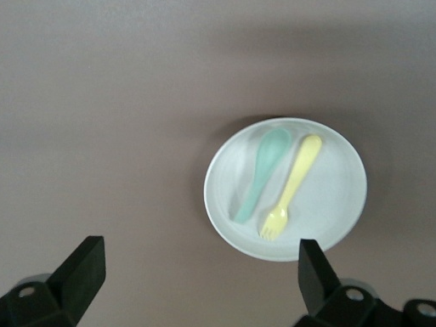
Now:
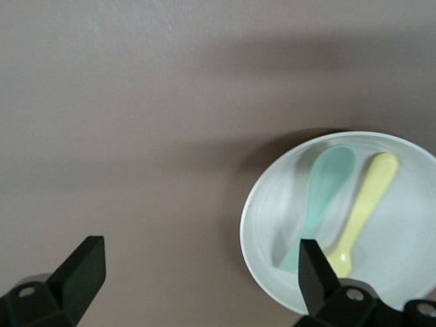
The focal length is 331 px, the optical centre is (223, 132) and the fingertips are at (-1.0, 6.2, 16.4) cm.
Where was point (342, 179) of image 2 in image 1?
[281, 154]
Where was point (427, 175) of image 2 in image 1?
[343, 152]
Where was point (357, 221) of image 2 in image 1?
[292, 186]
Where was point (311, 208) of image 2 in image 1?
[258, 175]
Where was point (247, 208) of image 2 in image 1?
[210, 173]
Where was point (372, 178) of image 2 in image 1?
[304, 153]
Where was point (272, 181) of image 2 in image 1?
[229, 153]
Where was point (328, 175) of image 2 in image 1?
[271, 150]
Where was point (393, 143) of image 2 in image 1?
[318, 128]
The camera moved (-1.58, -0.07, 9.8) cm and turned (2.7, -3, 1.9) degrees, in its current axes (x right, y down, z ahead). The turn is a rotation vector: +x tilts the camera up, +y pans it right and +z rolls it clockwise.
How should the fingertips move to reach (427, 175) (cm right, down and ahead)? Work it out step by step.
In image 1: (343, 152)
Lens distortion: small
With the camera's turn undone = (343, 152) rotated by (-2.7, 3, -1.9) degrees = (364, 164)
Parallax in x = 364 − 427 = -63 px
Pixels from centre = 364 − 223 = 141 px
Depth = (focal length × move right − pixels from centre × move ahead) ÷ parallax = (331 × (-1.58) − 141 × 9.8) ÷ (-63) = (-522.98 − 1381.8) ÷ (-63) = -1904.78 ÷ (-63) = 30.2 cm
Right of the camera ≈ 18.9 cm
Down from the camera ≈ 3.9 cm
From the fingertips = (right, down, depth) − fingertips = (18.9, 3.9, 30.2) − (-1.0, 6.2, 16.4) = (19.9, -2.3, 13.8) cm
Between the fingers? no
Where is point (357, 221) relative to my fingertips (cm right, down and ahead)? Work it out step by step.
In image 1: (292, 186)
Lens distortion: small
With the camera's turn undone = (292, 186) rotated by (-2.7, 3, -1.9) degrees = (313, 200)
Parallax in x = 313 − 357 = -44 px
Pixels from centre = 313 − 223 = 90 px
Depth = (focal length × move right − pixels from centre × move ahead) ÷ parallax = (331 × (-1.58) − 90 × 9.8) ÷ (-44) = (-522.98 − 882) ÷ (-44) = -1404.98 ÷ (-44) = 31.9 cm
Right of the camera = (x − centre x) × depth ÷ focal length = (357 − 223) × 31.9 ÷ 331 = 12.9 cm
Down from the camera = (y − centre y) × depth ÷ focal length = (221 − 132) × 31.9 ÷ 331 = 8.6 cm
From the fingertips = (right, down, depth) − fingertips = (12.9, 8.6, 31.9) − (-1.0, 6.2, 16.4) = (13.9, 2.4, 15.5) cm
Between the fingers? no
